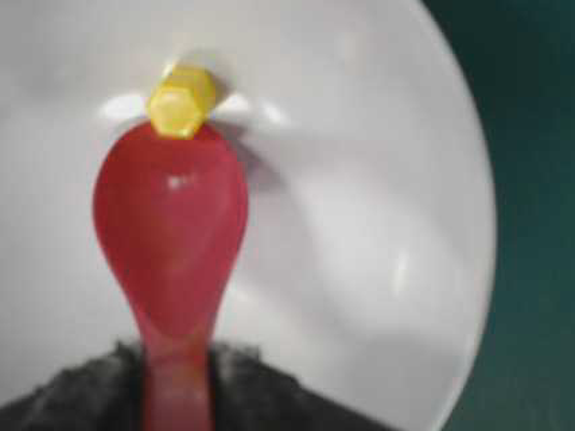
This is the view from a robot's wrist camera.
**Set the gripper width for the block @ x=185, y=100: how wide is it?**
Approx. 13 millimetres

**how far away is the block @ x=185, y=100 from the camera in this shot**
Approx. 196 millimetres

